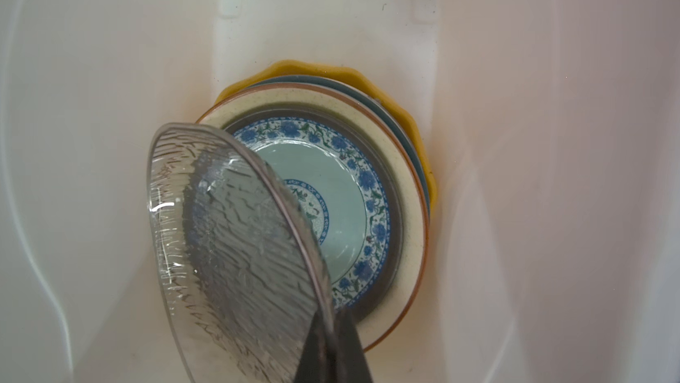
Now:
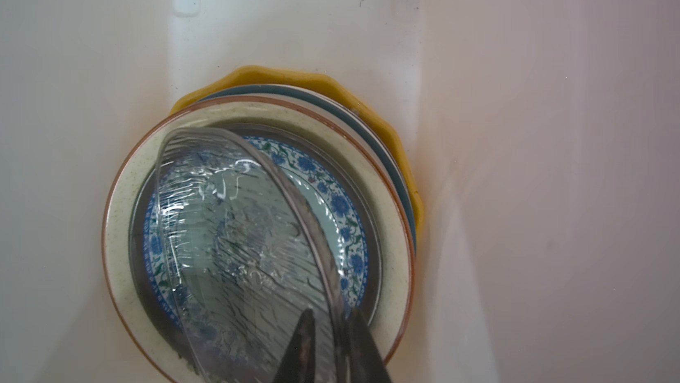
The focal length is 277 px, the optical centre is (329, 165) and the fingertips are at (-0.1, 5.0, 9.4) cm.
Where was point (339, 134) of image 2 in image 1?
[366, 117]
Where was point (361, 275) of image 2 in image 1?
[384, 242]
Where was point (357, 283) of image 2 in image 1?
[379, 249]
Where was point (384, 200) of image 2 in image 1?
[404, 175]
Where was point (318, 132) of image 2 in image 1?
[348, 115]
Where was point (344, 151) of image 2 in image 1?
[370, 132]
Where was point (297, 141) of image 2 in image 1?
[333, 121]
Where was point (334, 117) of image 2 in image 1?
[360, 104]
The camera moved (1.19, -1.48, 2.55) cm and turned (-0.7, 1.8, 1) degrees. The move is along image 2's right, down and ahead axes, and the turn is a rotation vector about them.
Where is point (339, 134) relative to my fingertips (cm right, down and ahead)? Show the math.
Match in image 1: (366, 117)
Lens distortion: small, but non-square pixels can throw off triangulation
Depth by eye ≈ 14.1 cm
Right of the camera = (x - centre x) × depth / focal length = (339 - 329) × 14.1 / 277 = 0.5 cm
Down from the camera = (y - centre y) × depth / focal length = (134 - 165) × 14.1 / 277 = -1.6 cm
Offset = (right, down, depth) - fingertips = (0.5, -1.6, 14.1) - (-0.1, 5.0, 9.4) = (0.6, -6.6, 4.7) cm
Between the fingers? no
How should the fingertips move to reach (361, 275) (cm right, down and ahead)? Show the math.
Match in image 1: (384, 242)
Lens distortion: small
Without the rotation = (384, 242) rotated by (0.7, -1.8, -1) degrees = (376, 237)
Shift in y = 237 - 275 = -38 px
Pixels from centre = 237 - 165 = 72 px
Depth = (focal length × move down - pixels from centre × move ahead) / shift = (277 × (-1.48) - 72 × 2.55) / (-38) = (-409.96 - 183.6) / (-38) = -593.56 / (-38) = 15.6 cm
Right of the camera ≈ 1.8 cm
Down from the camera ≈ 5.8 cm
Offset = (right, down, depth) - fingertips = (1.8, 5.8, 15.6) - (-0.1, 5.0, 9.4) = (1.9, 0.8, 6.2) cm
Between the fingers? no
